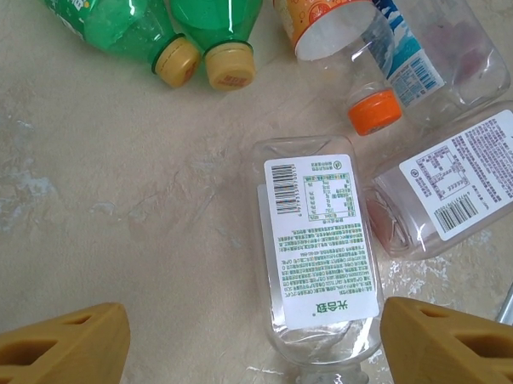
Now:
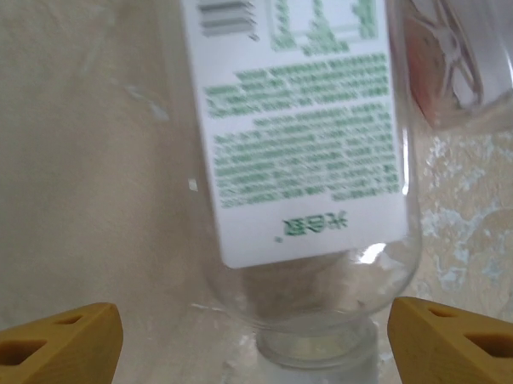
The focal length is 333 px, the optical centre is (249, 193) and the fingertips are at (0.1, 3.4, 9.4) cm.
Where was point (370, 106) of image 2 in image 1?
[355, 247]
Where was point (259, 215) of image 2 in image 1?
[303, 301]
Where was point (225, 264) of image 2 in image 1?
[286, 327]
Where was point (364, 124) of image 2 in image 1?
[352, 256]
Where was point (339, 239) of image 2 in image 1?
[344, 315]
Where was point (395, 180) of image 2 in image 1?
[369, 284]
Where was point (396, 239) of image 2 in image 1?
[372, 316]
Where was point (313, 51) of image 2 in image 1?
[327, 221]
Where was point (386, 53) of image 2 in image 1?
[360, 222]
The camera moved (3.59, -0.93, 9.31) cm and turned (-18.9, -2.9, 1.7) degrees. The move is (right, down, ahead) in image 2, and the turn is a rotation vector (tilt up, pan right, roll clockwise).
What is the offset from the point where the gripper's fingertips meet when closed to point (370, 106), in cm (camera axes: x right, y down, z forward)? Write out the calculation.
Same point in image 1: (355, 247)
Lens distortion: small
Without the rotation = (355, 247) rotated by (18.9, 2.9, -1.7) degrees = (374, 133)
Parallax in y = 133 - 106 = 27 px
Pixels from centre = 133 - 193 = -60 px
Depth = (focal length × move down - pixels from centre × move ahead) / parallax = (333 × (-0.93) - (-60) × 9.31) / 27 = (-309.69 - (-558.6)) / 27 = 248.91 / 27 = 9.2 cm
Right of the camera = (x - centre x) × depth / focal length = (370 - 249) × 9.2 / 333 = 3.3 cm
Down from the camera = (y - centre y) × depth / focal length = (106 - 193) × 9.2 / 333 = -2.4 cm
From the fingertips = (right, down, depth) - fingertips = (3.3, -2.4, 9.2) - (0.1, 3.4, 9.4) = (3.2, -5.8, -0.2) cm
Would the fingertips close on that exact spot? no
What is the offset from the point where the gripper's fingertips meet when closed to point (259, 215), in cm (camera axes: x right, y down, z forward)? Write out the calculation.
Same point in image 1: (303, 301)
Lens distortion: small
Without the rotation = (303, 301) rotated by (18.9, 2.9, -1.7) degrees = (319, 186)
Parallax in x = 319 - 259 = 60 px
Pixels from centre = 319 - 249 = 70 px
Depth = (focal length × move right - pixels from centre × move ahead) / parallax = (333 × 3.59 - 70 × 9.31) / 60 = (1195.47 - 651.7) / 60 = 543.77 / 60 = 9.1 cm
Right of the camera = (x - centre x) × depth / focal length = (259 - 249) × 9.1 / 333 = 0.3 cm
Down from the camera = (y - centre y) × depth / focal length = (215 - 193) × 9.1 / 333 = 0.6 cm
From the fingertips = (right, down, depth) - fingertips = (0.3, 0.6, 9.1) - (0.1, 3.4, 9.4) = (0.2, -2.8, -0.3) cm
Would the fingertips close on that exact spot? no
